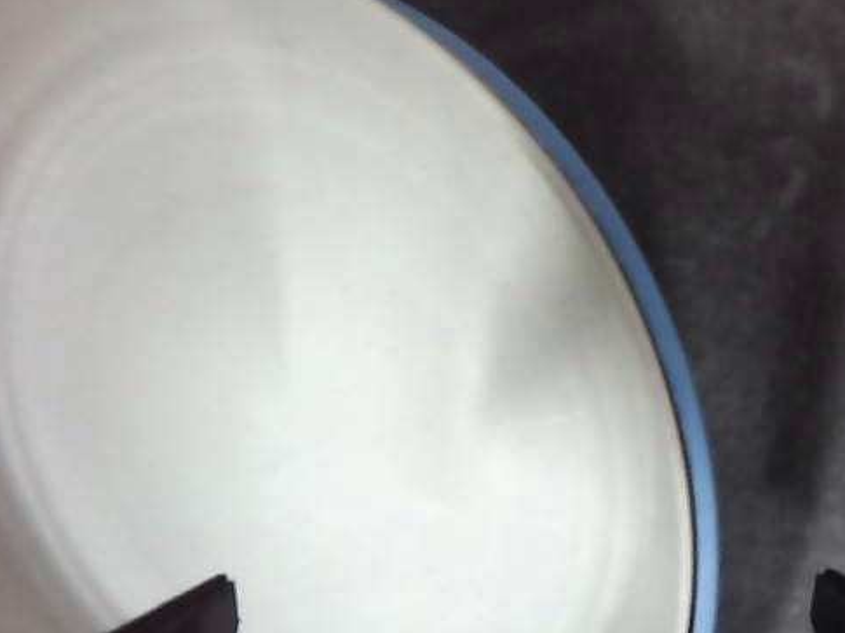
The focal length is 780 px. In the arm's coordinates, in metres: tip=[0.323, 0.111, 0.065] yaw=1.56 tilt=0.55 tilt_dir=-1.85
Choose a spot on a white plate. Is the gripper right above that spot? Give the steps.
White plate: pixel (304, 394)
Going straight down, the gripper lands at: (615, 530)
Gap right in the image ≈ -0.078 m
Gap up in the image ≈ 0.017 m
Image right, in the arm's axes = (cos(yaw), sin(yaw)) = (cos(1.56), sin(1.56)) = (0.011, 1.000)
Image up, in the arm's axes = (-sin(yaw), cos(yaw)) = (-1.000, 0.011)
Move = gap right × image right + gap up × image up = -0.078 × (0.011, 1.000) + 0.017 × (-1.000, 0.011) = (-0.018, -0.078) m
Target = tip + move = (0.323, 0.111) + (-0.018, -0.078) = (0.305, 0.033) m
Length of the move = √((-0.018)² + (-0.078)²) = 0.080 m
Lined up (within 0.02 m)? 0.080 ≥ 0.02, so no
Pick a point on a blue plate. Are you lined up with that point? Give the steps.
Blue plate: pixel (704, 534)
Going straight down, the gripper lands at: (615, 530)
Gap right in the image ≈ 0.023 m
Gap up in the image ≈ 0.010 m
Image right, in the arm's axes = (cos(yaw), sin(yaw)) = (cos(1.56), sin(1.56)) = (0.011, 1.000)
Image up, in the arm's axes = (-sin(yaw), cos(yaw)) = (-1.000, 0.011)
Move = gap right × image right + gap up × image up = 0.023 × (0.011, 1.000) + 0.010 × (-1.000, 0.011) = (-0.010, 0.023) m
Target = tip + move = (0.323, 0.111) + (-0.010, 0.023) = (0.313, 0.134) m
Length of the move = √((-0.010)² + 0.023²) = 0.025 m
Lined up (within 0.02 m)? 0.025 ≥ 0.02, so no
